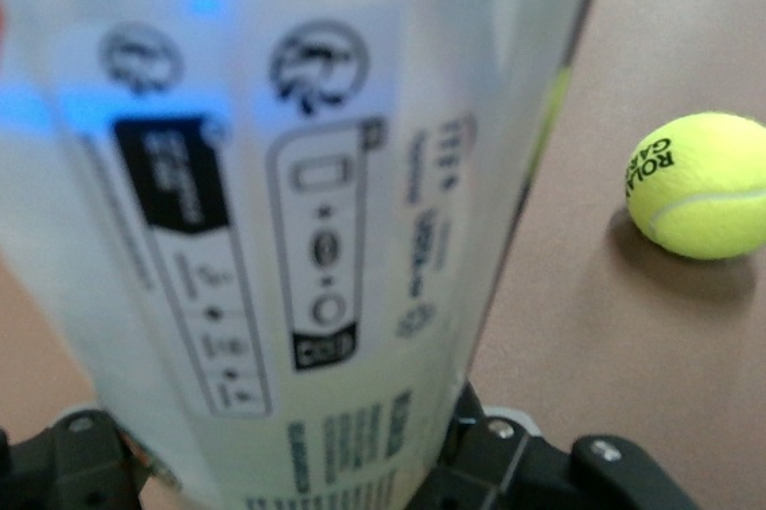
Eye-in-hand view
- the tennis ball at (695, 174) side relative to gripper (left/right): Right
- axial distance tip to the tennis ball at (695, 174): 2.7 inches
- gripper-frame up/down to the tennis ball at (695, 174): 2.5 inches up
